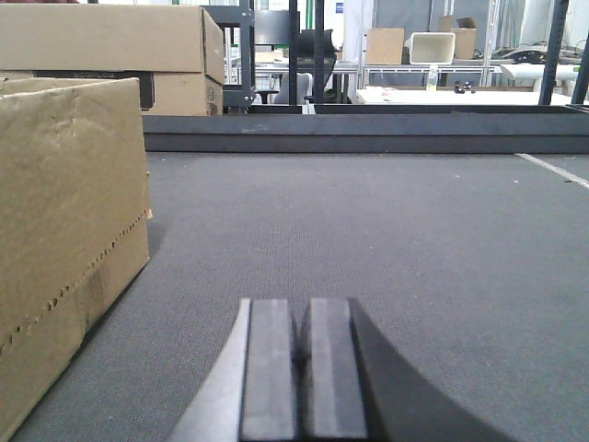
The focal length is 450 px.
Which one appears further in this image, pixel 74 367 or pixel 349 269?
pixel 349 269

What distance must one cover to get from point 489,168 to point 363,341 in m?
0.818

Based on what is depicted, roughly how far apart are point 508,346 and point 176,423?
0.833 ft

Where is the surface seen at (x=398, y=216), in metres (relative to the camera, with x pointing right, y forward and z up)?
(0.142, 0.617, -0.015)

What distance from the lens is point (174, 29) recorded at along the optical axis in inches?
34.49

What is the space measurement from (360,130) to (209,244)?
0.492m

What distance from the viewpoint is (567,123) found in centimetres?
92.9

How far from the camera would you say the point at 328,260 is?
1.635 feet

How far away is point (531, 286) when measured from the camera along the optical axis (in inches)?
17.53

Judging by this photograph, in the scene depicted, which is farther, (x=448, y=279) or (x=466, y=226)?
(x=466, y=226)

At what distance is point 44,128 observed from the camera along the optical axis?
285 mm

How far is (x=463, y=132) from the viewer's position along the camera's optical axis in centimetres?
92.6

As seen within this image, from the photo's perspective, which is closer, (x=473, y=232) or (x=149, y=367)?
(x=149, y=367)

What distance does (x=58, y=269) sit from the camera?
12.05 inches

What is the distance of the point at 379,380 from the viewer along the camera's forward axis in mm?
82

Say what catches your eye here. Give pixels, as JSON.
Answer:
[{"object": "white bin", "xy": [433, 47]}]

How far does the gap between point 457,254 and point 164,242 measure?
1.110 feet

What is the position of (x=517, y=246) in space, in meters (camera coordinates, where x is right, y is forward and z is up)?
(0.258, 0.530, -0.046)
